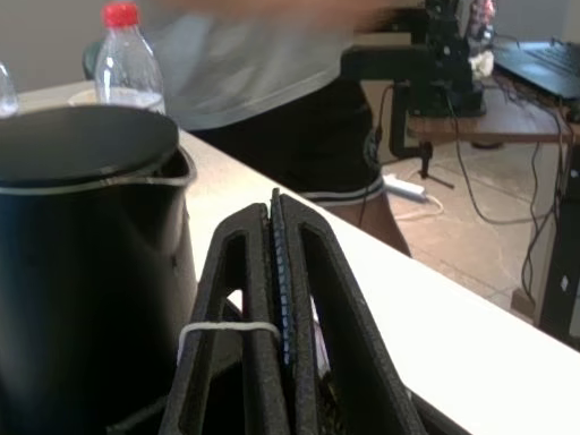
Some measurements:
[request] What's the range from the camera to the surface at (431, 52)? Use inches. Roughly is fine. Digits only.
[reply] 45
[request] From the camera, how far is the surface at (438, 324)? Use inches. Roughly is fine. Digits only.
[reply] 21
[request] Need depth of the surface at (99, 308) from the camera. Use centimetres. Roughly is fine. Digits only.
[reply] 36
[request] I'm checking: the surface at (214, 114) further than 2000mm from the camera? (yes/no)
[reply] No.
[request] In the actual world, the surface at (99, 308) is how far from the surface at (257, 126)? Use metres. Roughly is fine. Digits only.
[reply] 0.76
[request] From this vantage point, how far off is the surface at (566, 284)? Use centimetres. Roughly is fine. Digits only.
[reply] 133
